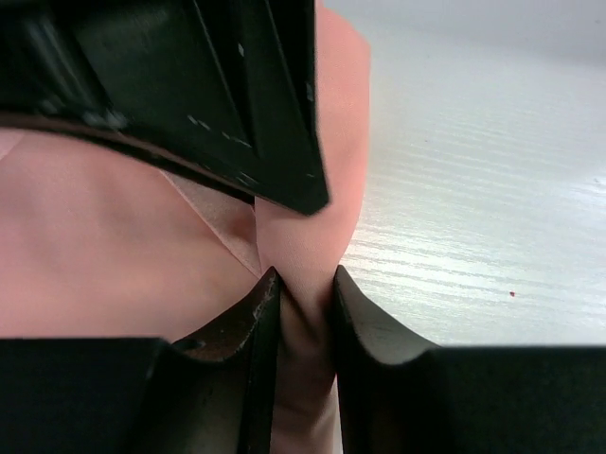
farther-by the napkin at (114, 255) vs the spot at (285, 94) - 5.2cm.
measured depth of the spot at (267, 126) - 10.3cm.
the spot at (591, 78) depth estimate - 18.7cm.
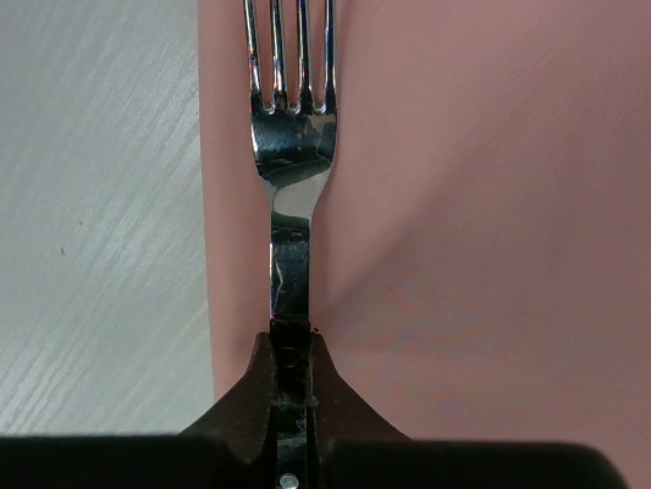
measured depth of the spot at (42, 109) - 14.7cm.
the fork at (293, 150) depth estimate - 13.6cm.
